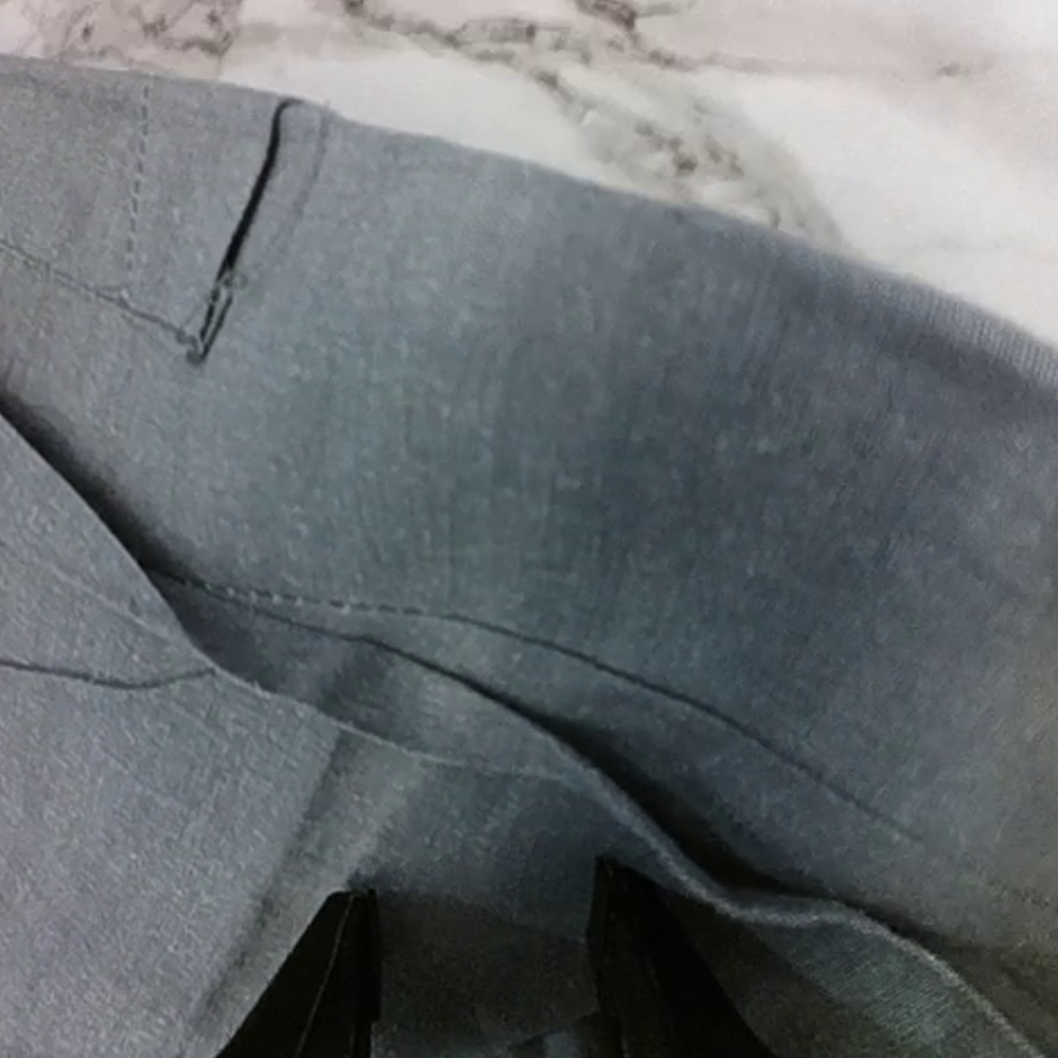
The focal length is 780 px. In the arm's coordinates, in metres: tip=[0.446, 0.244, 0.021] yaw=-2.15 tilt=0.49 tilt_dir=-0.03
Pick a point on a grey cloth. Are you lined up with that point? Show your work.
Grey cloth: at (296, 504)
Spot straight below the gripper: (479, 926)
Error right in the image ≈ -0.023 m
Error up in the image ≈ 0.055 m
Image right, in the arm's axes = (cos(yaw), sin(yaw)) = (cos(-2.15), sin(-2.15)) = (-0.547, -0.837)
Image up, in the arm's axes = (-sin(yaw), cos(yaw)) = (0.837, -0.547)
Move = error right · image right + error up · image up = -0.023 · (-0.547, -0.837) + 0.055 · (0.837, -0.547) = (0.059, -0.011) m
Goal = tip + move = (0.446, 0.244) + (0.059, -0.011) = (0.505, 0.233) m
Distance to move = √(0.059² + (-0.011)²) = 0.060 m
Lined up (within 0.02 m)? 0.060 ≥ 0.02, so no
